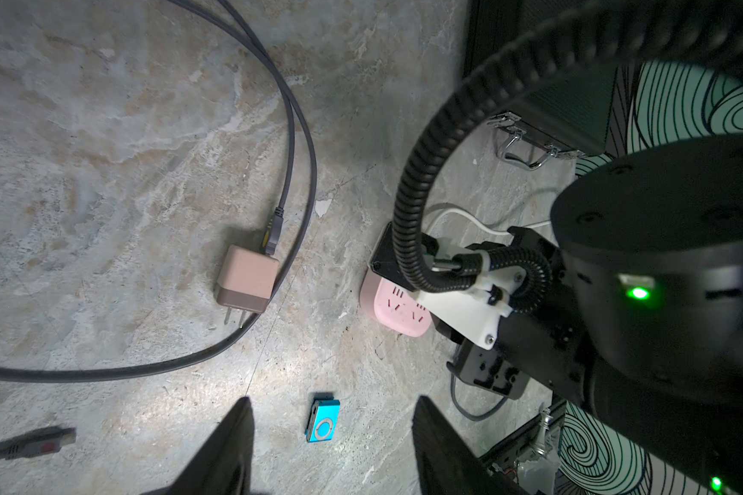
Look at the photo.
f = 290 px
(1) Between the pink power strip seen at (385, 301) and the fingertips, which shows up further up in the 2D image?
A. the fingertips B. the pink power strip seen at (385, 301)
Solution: B.
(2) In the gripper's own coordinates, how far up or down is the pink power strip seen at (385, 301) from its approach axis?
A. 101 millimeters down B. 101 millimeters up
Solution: A.
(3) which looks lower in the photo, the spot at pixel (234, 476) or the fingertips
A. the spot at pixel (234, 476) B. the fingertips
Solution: A.
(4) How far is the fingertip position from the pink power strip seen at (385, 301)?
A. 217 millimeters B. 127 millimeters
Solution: A.
